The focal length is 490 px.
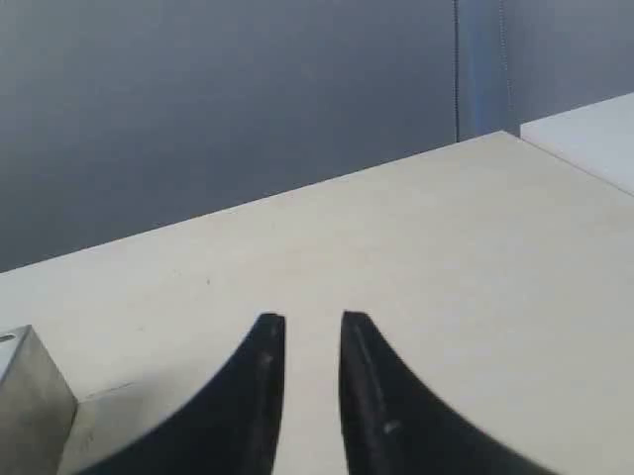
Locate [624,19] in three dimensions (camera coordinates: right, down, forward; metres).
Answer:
(0.443, -0.284, 0.705)

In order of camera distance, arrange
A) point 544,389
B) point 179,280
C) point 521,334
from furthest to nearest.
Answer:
point 179,280 → point 521,334 → point 544,389

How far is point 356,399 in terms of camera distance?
0.09 metres

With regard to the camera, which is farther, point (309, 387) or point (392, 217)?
point (392, 217)

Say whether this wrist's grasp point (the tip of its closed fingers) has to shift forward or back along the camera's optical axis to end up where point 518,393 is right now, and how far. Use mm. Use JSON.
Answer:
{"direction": "forward", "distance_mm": 209}

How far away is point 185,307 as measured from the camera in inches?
19.73

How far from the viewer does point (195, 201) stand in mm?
936

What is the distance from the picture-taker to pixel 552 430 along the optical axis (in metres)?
0.30

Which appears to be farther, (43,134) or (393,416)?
(43,134)

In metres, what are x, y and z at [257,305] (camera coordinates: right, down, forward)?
(-0.057, 0.086, 0.477)

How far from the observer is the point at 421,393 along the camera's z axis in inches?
3.21

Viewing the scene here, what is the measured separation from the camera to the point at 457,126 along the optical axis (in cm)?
99.2

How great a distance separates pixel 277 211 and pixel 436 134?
476 millimetres

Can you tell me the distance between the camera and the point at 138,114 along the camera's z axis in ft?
2.76

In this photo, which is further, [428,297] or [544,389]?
[428,297]

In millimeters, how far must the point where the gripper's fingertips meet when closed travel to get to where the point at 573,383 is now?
279

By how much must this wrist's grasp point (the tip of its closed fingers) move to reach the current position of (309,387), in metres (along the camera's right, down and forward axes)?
(-0.004, 0.098, 0.253)

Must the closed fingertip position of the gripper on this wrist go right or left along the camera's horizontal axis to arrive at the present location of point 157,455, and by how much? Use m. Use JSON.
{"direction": "left", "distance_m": 0.019}

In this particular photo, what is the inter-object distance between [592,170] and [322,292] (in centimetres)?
34.5

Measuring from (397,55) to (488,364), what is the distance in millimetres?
680

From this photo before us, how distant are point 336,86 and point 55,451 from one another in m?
0.71

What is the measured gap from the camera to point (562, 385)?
1.073 feet

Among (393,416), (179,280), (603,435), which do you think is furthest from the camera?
(179,280)

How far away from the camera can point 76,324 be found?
520 millimetres

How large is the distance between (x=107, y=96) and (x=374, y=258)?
571 millimetres

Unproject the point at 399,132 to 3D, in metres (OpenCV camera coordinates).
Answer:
(0.166, -0.168, 0.967)

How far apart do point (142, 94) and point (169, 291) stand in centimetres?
43.3
